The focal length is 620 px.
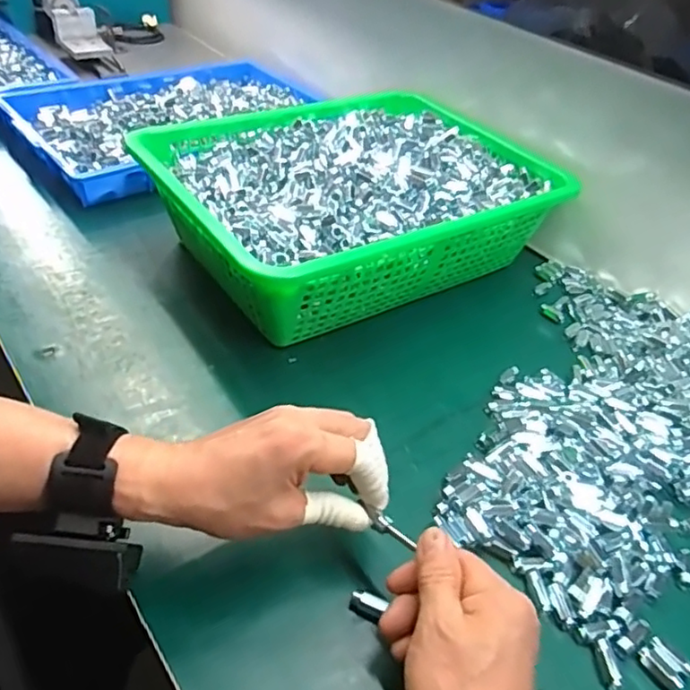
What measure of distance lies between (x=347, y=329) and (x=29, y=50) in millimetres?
802

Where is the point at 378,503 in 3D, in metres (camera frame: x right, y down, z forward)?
(0.021, 0.100, 0.394)

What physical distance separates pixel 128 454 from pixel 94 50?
88.6 cm

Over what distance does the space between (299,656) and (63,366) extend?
318 millimetres

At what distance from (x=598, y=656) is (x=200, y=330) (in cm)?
41.7

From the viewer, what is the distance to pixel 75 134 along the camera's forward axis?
83.5cm

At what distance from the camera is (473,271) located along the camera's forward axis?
66.4 cm

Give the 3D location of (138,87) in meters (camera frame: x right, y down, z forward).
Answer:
(-0.316, -0.394, 0.954)

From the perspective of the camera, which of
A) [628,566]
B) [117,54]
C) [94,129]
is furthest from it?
[117,54]

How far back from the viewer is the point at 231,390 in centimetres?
54.1

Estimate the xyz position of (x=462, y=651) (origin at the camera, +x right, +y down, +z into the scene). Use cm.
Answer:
(5.8, 15.1, 30.7)

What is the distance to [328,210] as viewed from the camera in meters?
0.59

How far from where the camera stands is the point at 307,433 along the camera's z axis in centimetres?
36.2

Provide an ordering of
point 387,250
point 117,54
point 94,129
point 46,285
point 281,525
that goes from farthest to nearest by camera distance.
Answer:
1. point 117,54
2. point 94,129
3. point 46,285
4. point 387,250
5. point 281,525

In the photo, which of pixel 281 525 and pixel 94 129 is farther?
pixel 94 129

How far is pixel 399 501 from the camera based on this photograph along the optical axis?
1.514 feet

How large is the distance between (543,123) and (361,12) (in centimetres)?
34.8

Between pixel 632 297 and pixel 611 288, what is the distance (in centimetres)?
2.8

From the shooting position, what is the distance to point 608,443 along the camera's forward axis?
1.659 feet

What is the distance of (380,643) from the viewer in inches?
15.37

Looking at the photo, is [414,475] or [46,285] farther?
[46,285]

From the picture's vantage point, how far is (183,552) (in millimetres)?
419

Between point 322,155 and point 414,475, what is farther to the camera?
point 322,155
